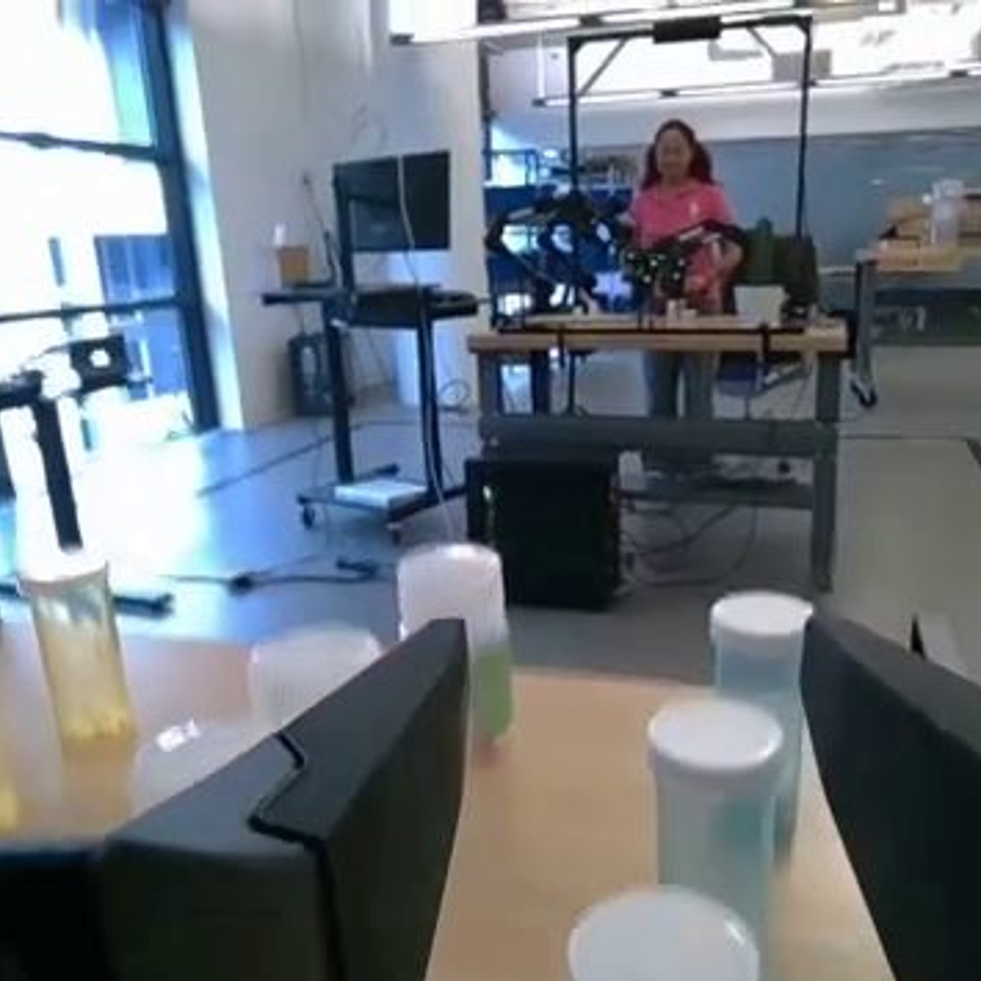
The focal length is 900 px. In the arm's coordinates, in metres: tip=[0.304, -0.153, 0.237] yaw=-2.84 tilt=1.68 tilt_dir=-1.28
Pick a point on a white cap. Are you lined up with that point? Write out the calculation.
White cap: pixel (661, 940)
Spot straight below the gripper: (662, 961)
Error right in the picture ~ 0.000 m
Error up in the picture ~ 0.004 m
Picture right, in the arm's axes = (cos(yaw), sin(yaw)) = (cos(-2.84), sin(-2.84)) = (-0.955, -0.297)
Picture up, in the arm's axes = (-sin(yaw), cos(yaw)) = (0.297, -0.955)
Move = error right * picture right + error up * picture up = 0.000 * (-0.955, -0.297) + 0.004 * (0.297, -0.955) = (0.001, -0.004) m
Goal = tip + move = (0.304, -0.153) + (0.001, -0.004) = (0.305, -0.157) m
Distance to move = sqrt(0.001**2 + (-0.004)**2) = 0.004 m
Lined up (within 0.02 m)? 0.004 < 0.02, so yes
